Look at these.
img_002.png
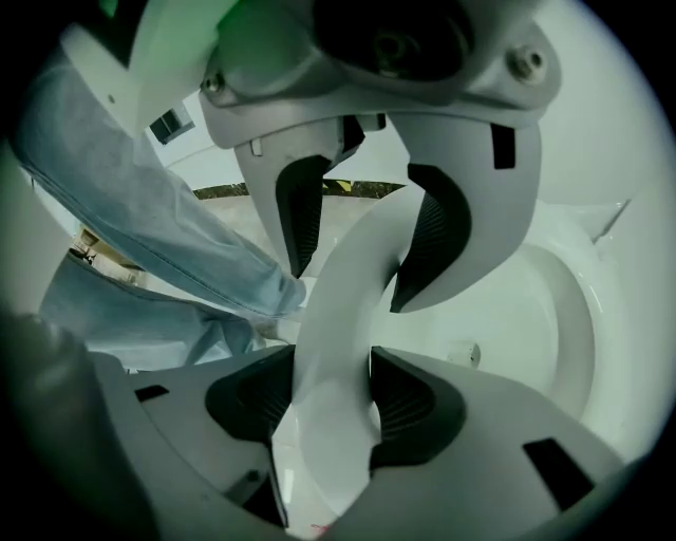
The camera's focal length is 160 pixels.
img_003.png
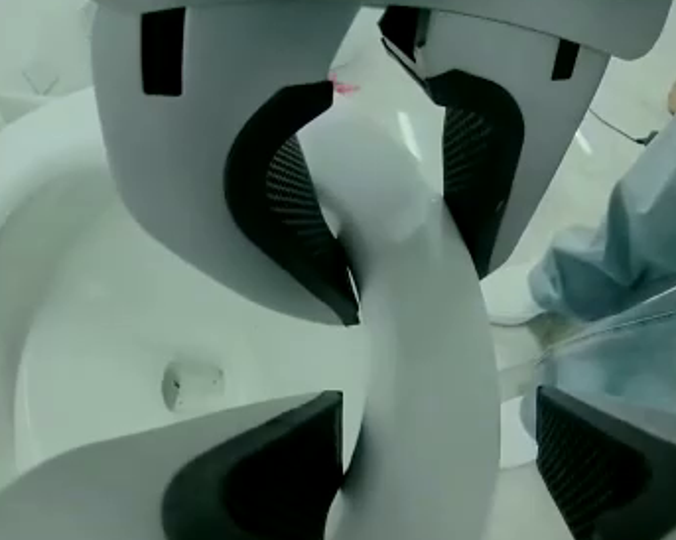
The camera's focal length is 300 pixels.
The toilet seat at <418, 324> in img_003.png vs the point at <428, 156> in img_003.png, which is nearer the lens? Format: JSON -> {"result": "toilet seat at <418, 324> in img_003.png"}
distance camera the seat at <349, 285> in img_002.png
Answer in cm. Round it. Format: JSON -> {"result_cm": 10}
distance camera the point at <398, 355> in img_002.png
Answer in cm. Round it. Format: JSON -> {"result_cm": 8}
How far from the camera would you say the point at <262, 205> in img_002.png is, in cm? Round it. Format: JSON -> {"result_cm": 7}
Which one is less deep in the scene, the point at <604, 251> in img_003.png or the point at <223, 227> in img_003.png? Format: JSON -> {"result": "point at <223, 227> in img_003.png"}
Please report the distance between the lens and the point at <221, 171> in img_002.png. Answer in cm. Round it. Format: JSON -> {"result_cm": 68}
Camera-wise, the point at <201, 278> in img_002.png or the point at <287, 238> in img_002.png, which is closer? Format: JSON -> {"result": "point at <287, 238> in img_002.png"}
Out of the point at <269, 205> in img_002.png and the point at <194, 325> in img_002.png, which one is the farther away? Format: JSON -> {"result": "point at <194, 325> in img_002.png"}
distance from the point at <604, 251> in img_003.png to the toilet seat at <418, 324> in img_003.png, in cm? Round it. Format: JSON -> {"result_cm": 35}
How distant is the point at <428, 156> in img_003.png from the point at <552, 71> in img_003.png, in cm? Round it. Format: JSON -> {"result_cm": 64}
